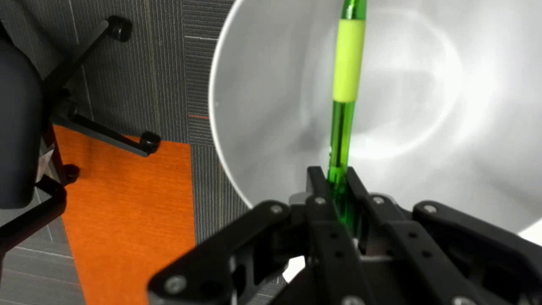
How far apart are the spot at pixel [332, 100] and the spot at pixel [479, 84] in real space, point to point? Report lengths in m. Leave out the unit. 0.08
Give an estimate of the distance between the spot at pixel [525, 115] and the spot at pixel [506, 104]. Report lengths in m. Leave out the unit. 0.01
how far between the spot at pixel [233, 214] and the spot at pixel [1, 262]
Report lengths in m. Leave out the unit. 0.68
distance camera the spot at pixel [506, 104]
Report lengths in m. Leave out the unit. 0.17
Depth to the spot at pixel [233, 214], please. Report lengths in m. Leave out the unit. 1.20
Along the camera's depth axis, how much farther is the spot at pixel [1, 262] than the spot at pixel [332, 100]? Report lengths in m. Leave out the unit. 0.47
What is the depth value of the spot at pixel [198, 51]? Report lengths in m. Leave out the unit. 0.95
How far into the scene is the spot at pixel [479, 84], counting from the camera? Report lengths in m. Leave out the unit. 0.18
